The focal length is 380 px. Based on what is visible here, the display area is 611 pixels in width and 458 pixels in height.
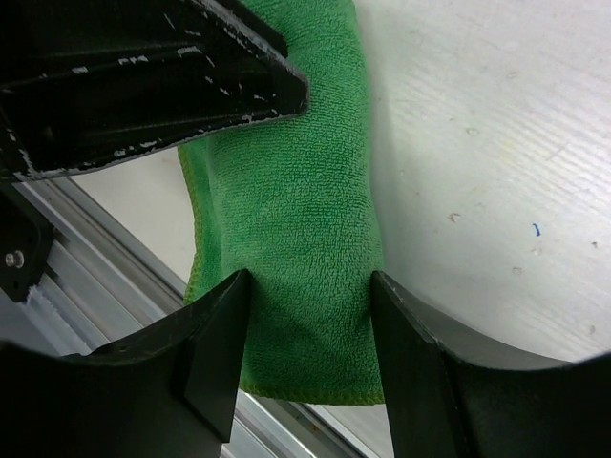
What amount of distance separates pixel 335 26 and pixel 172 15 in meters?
0.07

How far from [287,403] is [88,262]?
0.17 meters

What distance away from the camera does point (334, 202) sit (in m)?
0.14

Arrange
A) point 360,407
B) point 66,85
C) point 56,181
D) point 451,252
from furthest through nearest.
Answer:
point 56,181
point 360,407
point 451,252
point 66,85

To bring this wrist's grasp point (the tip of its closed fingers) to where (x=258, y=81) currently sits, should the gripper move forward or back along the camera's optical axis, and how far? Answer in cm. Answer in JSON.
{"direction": "back", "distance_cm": 4.0}

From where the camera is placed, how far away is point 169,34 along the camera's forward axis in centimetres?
9.5

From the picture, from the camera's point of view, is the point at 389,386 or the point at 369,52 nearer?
the point at 389,386

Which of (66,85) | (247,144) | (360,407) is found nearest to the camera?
(66,85)

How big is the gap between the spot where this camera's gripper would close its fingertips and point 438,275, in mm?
57

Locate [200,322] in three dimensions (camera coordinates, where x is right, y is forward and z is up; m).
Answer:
(-0.027, 0.091, -0.021)

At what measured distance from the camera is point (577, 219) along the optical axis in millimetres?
140

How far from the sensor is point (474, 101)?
0.15 m

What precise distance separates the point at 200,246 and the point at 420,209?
105mm

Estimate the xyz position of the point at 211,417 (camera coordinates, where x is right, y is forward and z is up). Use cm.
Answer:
(-2.5, 9.0, -4.4)

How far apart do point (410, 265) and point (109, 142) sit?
0.411 feet

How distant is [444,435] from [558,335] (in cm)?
10.5

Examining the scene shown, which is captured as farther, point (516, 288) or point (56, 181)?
point (56, 181)

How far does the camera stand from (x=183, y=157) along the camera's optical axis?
0.19 meters

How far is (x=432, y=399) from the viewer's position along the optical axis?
71mm

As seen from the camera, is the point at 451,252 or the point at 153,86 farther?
the point at 451,252

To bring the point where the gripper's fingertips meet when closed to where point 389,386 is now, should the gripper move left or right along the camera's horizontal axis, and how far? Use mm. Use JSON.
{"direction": "right", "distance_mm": 24}

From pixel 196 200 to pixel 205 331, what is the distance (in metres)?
0.11

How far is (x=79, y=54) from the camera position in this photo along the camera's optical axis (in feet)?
0.30

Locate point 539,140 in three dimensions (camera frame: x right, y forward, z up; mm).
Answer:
(87, 143, 36)

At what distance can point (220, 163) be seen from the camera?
14.6 cm

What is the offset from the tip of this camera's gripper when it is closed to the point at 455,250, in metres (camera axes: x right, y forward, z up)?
(0.062, 0.009, 0.011)

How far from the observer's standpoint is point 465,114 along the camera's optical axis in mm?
154
